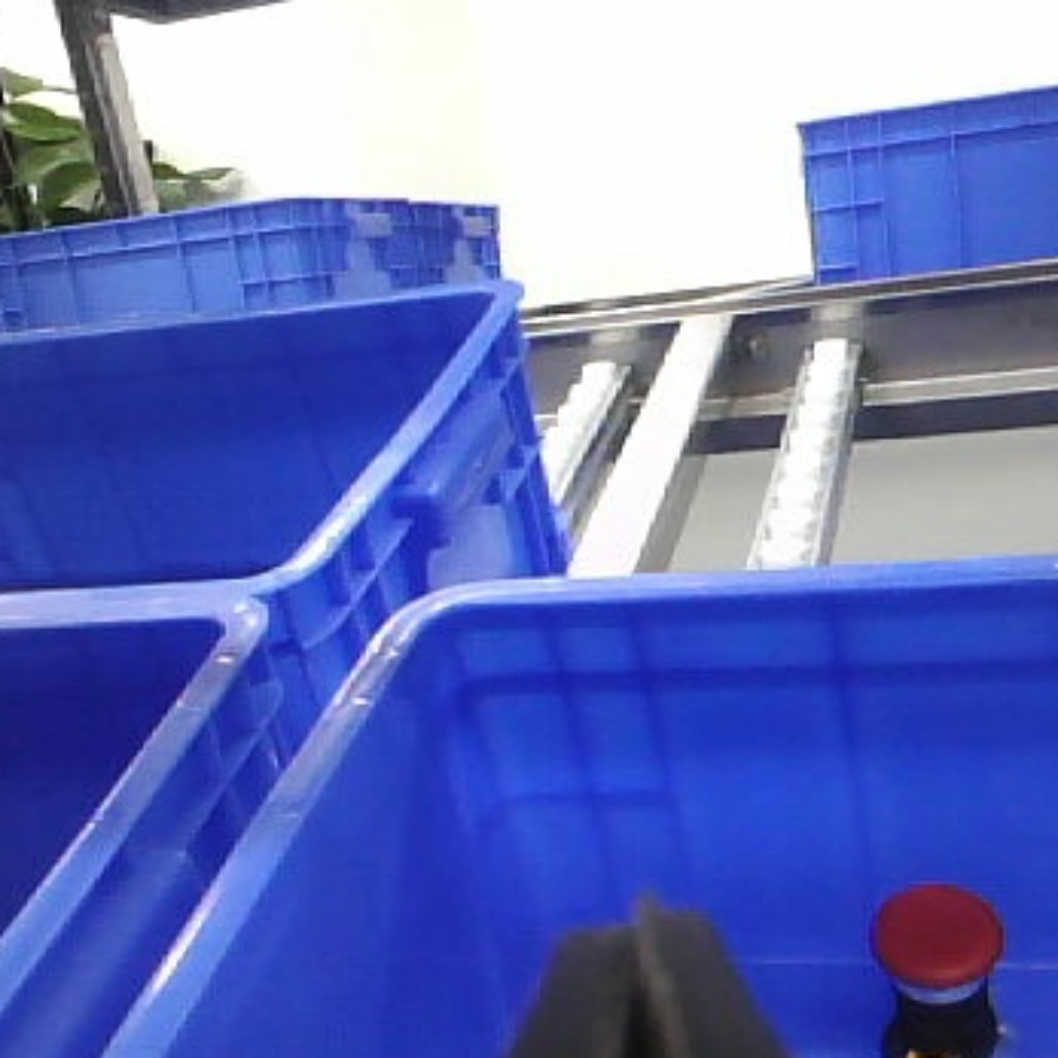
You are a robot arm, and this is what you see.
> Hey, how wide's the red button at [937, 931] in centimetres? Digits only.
3.7
